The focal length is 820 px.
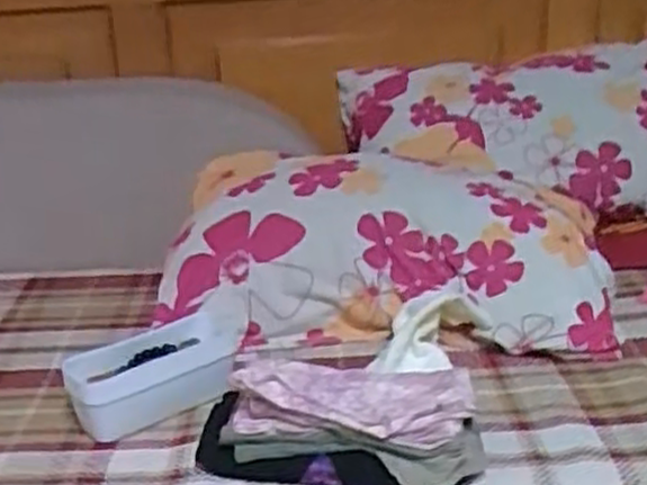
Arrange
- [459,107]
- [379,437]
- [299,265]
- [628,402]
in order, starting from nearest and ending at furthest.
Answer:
1. [379,437]
2. [628,402]
3. [299,265]
4. [459,107]

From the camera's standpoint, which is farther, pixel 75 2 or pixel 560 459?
pixel 75 2

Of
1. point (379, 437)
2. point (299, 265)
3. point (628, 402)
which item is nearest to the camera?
point (379, 437)

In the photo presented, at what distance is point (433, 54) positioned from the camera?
1.796 meters

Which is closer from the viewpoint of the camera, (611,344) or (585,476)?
(585,476)

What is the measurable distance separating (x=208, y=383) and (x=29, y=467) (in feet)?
0.746

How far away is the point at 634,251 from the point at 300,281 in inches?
25.64

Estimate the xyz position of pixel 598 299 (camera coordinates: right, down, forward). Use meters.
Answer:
(0.370, 0.077, 1.125)

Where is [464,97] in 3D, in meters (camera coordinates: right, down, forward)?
(0.258, -0.267, 1.524)

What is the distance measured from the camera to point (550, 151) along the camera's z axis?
1.448 meters

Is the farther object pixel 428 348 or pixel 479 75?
pixel 479 75

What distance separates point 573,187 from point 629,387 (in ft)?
1.586

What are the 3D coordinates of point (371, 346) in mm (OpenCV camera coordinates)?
(69, 148, 1181)

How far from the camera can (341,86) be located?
164.3cm

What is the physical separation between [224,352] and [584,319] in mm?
482

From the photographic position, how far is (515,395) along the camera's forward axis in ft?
3.411

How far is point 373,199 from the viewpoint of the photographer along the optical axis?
1238mm

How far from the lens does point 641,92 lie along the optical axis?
59.63 inches

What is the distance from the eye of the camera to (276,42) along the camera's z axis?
177.4cm

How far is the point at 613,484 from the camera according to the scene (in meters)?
0.860

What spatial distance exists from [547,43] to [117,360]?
3.950 ft

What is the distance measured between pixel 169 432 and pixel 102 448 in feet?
0.259

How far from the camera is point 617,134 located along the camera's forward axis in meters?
1.461
